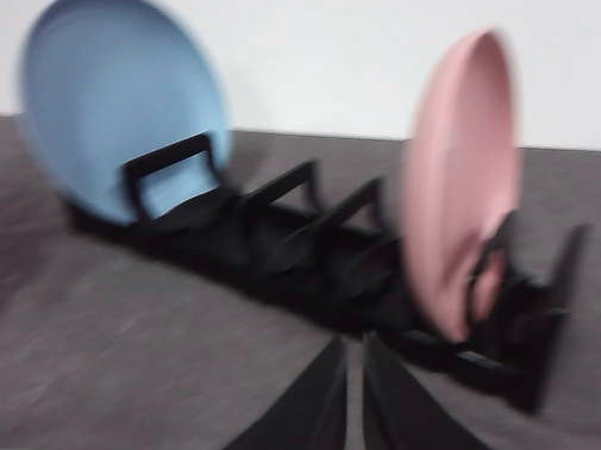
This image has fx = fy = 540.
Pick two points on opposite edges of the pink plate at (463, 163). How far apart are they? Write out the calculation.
Physical span ≈ 17.3 cm
Edges: (453, 341), (468, 35)
Span in the image = sqrt((468 - 453)^2 + (341 - 35)^2) = 306 px
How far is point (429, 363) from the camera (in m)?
0.350
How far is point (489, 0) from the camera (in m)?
0.653
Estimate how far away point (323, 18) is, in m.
0.670
